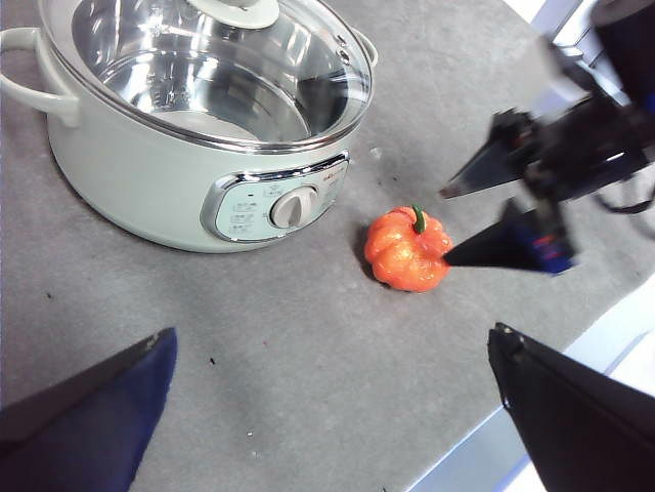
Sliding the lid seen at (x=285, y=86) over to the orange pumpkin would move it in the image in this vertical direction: down.
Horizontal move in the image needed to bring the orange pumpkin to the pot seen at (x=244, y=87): left.
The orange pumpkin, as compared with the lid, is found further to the right in the image.
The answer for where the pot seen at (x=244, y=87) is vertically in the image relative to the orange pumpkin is up.
